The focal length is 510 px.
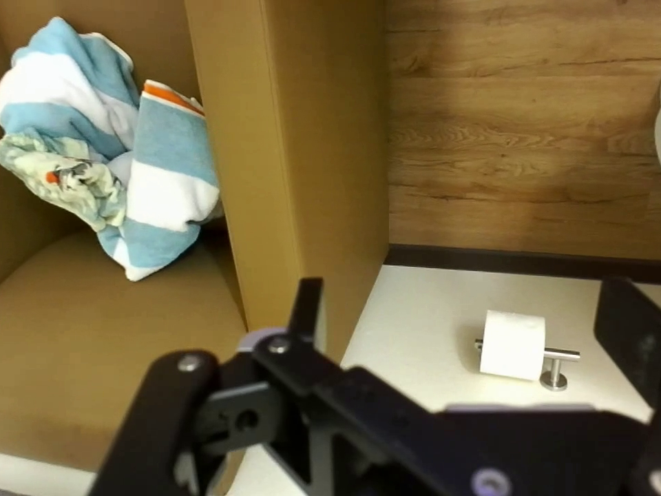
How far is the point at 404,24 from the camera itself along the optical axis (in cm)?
115.2

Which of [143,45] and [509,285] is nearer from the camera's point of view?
[143,45]

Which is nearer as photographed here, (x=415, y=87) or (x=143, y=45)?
(x=143, y=45)

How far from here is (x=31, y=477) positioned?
2.798 ft

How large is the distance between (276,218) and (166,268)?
0.353m

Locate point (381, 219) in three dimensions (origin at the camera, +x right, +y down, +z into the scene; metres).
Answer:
(0.125, -0.070, 1.233)

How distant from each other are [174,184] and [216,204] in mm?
86

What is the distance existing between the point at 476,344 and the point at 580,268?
424 mm

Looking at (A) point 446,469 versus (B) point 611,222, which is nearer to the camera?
(A) point 446,469

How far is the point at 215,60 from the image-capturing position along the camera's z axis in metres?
0.620

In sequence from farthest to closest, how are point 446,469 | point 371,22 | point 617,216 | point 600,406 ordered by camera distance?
1. point 617,216
2. point 371,22
3. point 600,406
4. point 446,469

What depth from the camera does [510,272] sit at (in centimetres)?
128.1

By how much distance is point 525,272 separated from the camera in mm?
1271

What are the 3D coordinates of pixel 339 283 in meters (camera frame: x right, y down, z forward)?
(0.017, 0.065, 0.928)

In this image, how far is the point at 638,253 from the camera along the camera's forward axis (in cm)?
123.6

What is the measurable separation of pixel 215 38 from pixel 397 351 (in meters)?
0.693

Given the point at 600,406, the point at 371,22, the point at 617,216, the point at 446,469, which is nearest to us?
the point at 446,469

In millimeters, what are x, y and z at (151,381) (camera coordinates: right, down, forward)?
(-35, 26, 103)

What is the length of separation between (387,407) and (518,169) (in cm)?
125.4

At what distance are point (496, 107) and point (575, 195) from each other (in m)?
0.301

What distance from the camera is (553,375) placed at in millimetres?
903

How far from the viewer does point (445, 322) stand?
1.115 meters

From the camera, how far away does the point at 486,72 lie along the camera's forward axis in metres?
1.149
